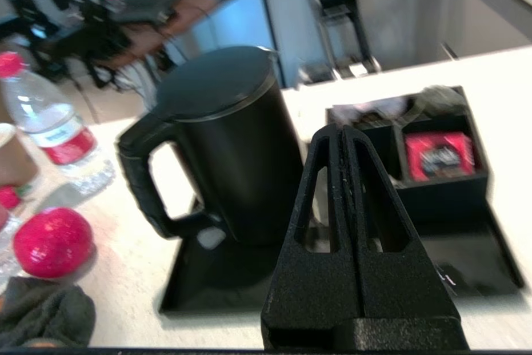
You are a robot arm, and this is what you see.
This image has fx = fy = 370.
> Turn this picture through a half turn: is the red ball then on the right or left of it?
right
> To keep the red ball in the shot while discarding one half, left or right, which half goes?
right
> If the matte black kettle were turned to face the red packet @ (438, 150), would it be facing to the right or left in the photo?
right
> Which way in the image would the matte black kettle need to slide to cover the red packet @ (438, 150), left or right?
right
> Suppose the matte black kettle exactly fills one box and the red ball exactly fills another. Which box holds the red ball, the bigger box or the smaller box?
the smaller box
